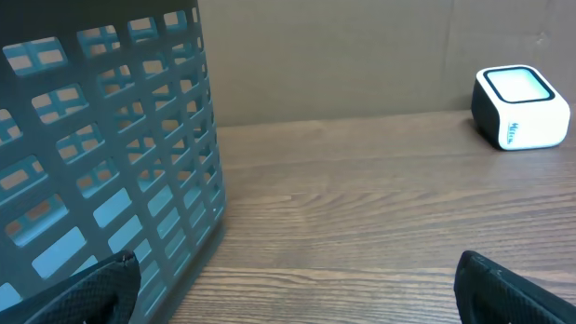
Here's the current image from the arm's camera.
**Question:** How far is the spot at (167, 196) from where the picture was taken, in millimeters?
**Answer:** Approx. 253 mm.

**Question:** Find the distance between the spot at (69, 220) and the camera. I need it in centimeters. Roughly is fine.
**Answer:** Approx. 16 cm.

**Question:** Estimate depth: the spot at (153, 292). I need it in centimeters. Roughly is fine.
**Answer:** Approx. 24 cm.

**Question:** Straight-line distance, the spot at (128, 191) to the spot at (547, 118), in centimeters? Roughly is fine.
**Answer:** Approx. 50 cm.

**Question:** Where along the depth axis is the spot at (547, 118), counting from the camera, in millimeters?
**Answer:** Approx. 395 mm.

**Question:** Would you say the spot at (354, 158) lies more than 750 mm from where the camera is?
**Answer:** No.

